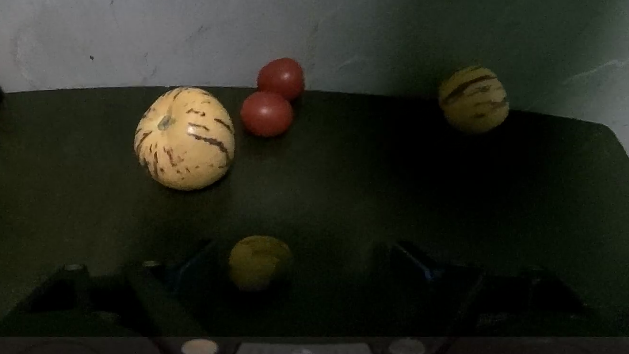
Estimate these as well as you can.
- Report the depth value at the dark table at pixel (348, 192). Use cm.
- about 20.3 cm
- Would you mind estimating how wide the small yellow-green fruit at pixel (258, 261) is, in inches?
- about 1.1 in
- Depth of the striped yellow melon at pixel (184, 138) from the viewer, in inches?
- about 6.2 in
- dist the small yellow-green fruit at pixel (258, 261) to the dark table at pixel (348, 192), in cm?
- about 7.7 cm
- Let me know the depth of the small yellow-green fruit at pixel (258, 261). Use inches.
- about 5.7 in
